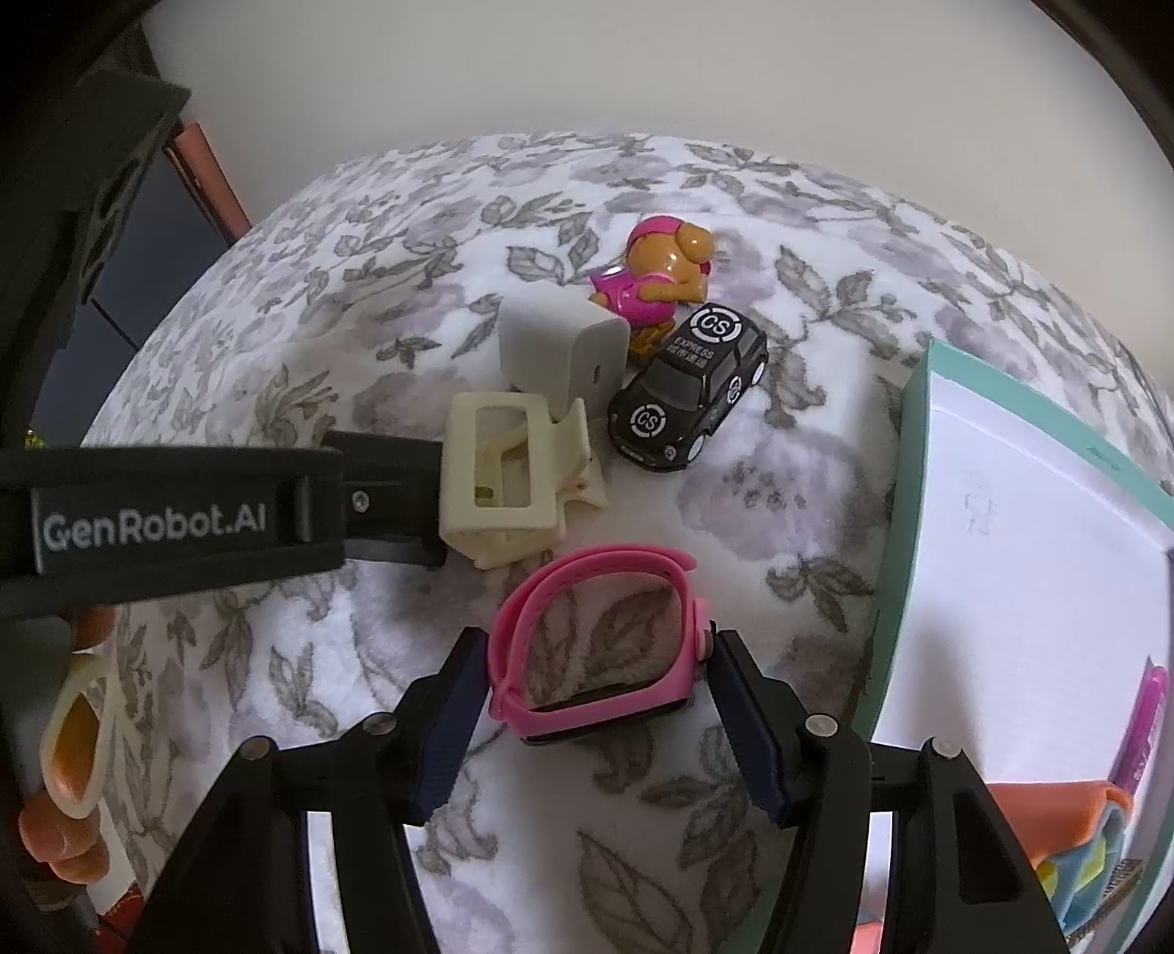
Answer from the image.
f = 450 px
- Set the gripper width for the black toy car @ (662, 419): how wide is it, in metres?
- Approximately 0.031 metres.
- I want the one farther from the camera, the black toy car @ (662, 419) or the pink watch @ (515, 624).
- The black toy car is the farther one.
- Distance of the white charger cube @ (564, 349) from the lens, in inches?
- 5.2 inches.
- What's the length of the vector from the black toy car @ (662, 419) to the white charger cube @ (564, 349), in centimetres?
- Around 3.8 centimetres, point to point.
